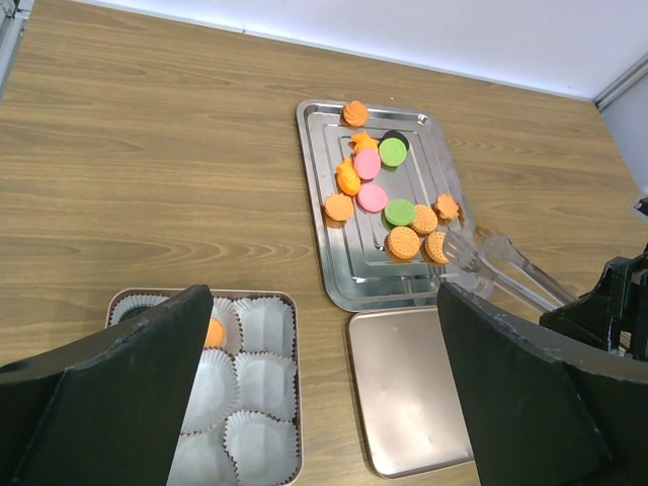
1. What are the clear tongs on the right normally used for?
Picking up and serving food
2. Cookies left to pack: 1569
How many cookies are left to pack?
1569 cookies
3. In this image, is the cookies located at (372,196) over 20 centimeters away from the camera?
yes
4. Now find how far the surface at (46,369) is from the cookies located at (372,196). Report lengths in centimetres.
51.6 centimeters
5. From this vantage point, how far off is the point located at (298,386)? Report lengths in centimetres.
40.2 centimeters
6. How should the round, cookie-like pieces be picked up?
Grip each one gently by its edges so that it doesn't crack or slip.
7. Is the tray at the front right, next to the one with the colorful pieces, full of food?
No, it's empty.
